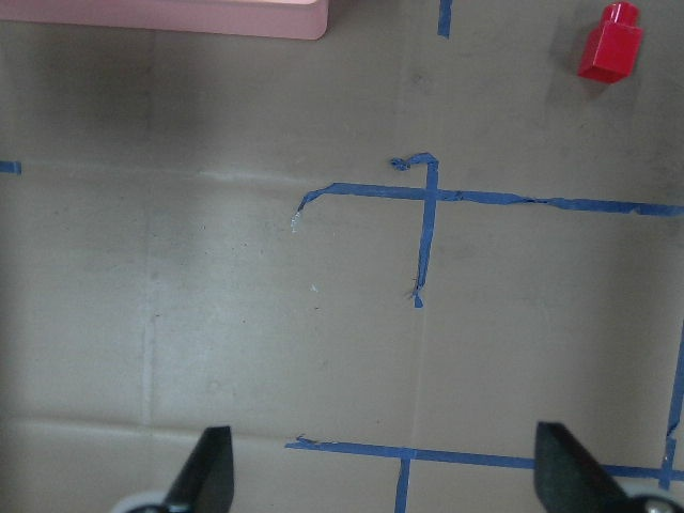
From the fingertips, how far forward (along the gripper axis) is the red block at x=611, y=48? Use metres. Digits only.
0.250
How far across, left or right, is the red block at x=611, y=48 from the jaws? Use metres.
right: 0.195
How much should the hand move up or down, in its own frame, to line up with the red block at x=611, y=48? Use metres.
up: 0.197
